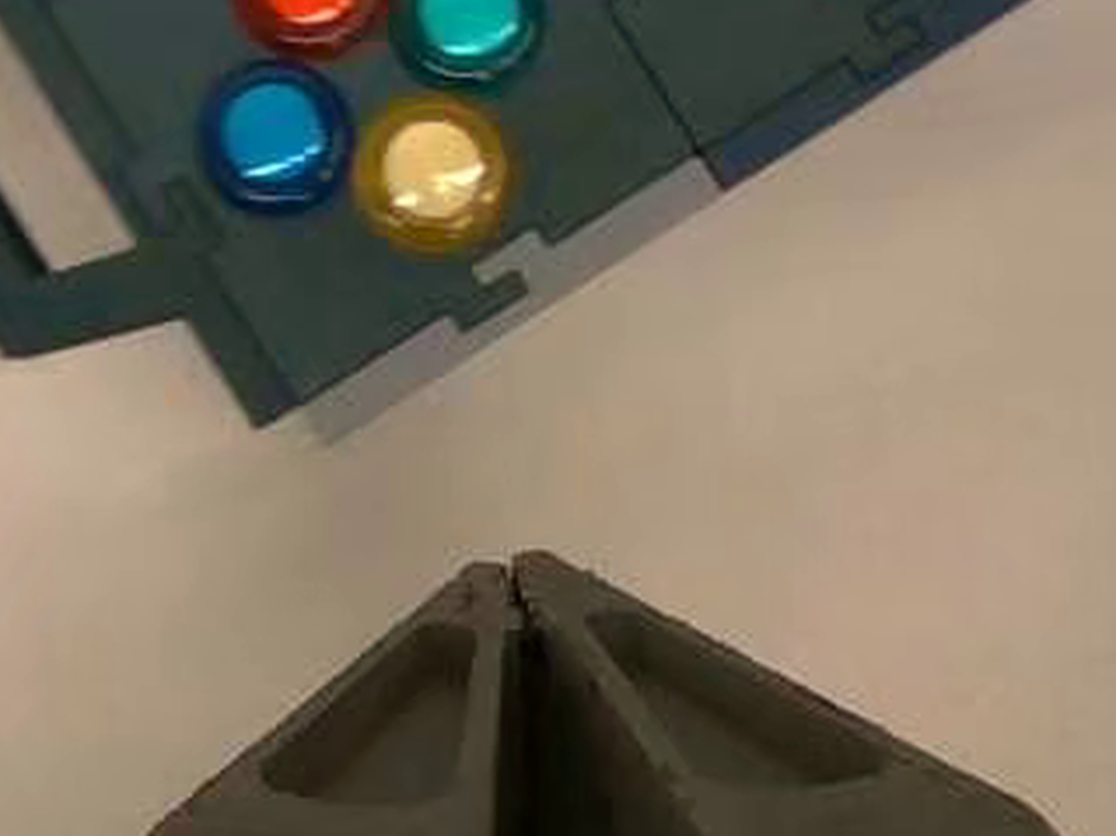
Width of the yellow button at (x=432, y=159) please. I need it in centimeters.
3.1 cm
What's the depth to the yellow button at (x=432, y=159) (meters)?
0.305 m
